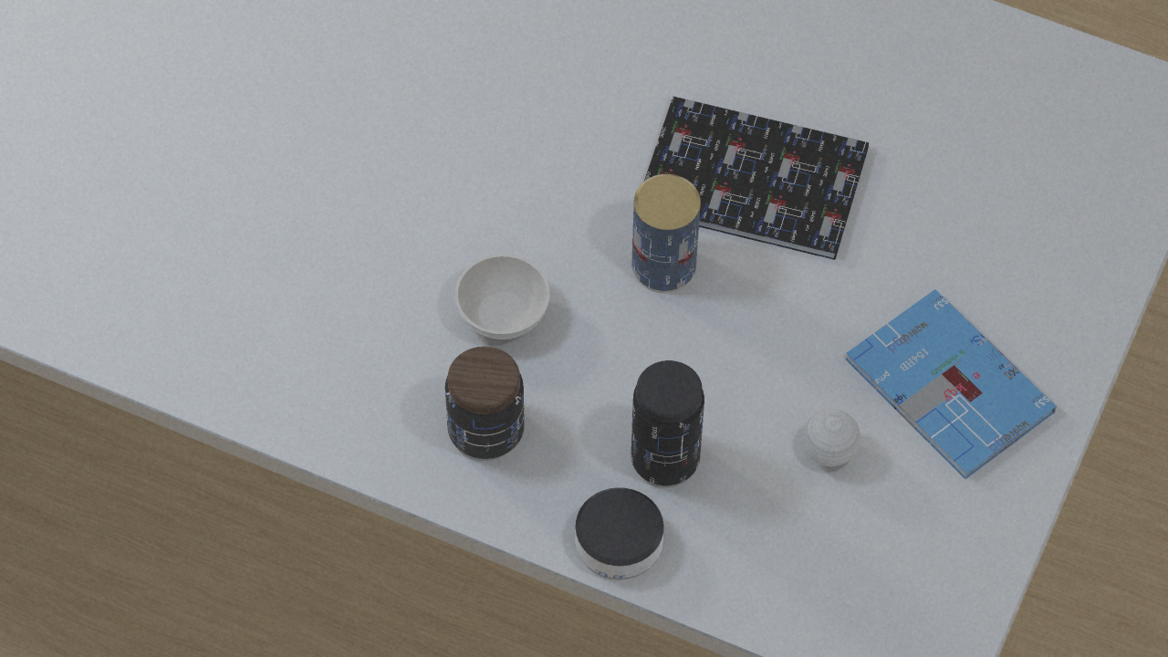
depth to the book at 950,383: 3.1 meters.
length of the book at 950,383: 0.2 meters.
